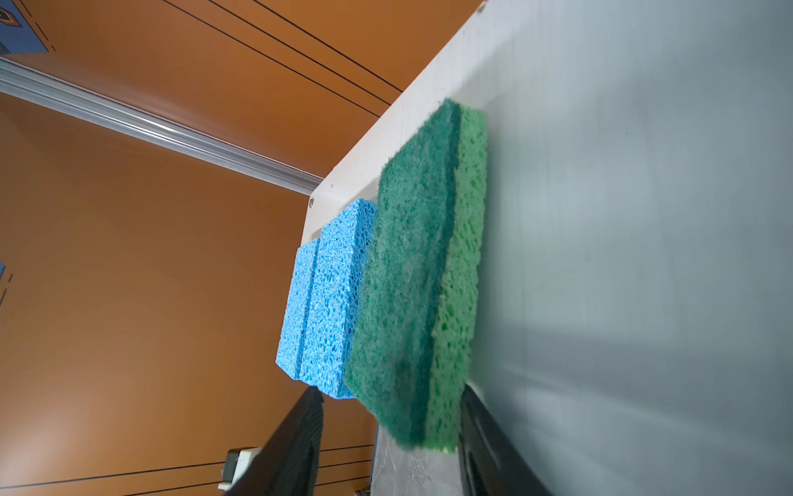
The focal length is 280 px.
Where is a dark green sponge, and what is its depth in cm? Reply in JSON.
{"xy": [406, 376], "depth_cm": 9.7}
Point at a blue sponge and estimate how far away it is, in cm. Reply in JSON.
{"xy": [345, 238], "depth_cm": 20.4}
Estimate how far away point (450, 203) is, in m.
0.102
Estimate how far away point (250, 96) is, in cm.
47.9
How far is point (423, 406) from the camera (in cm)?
8.9
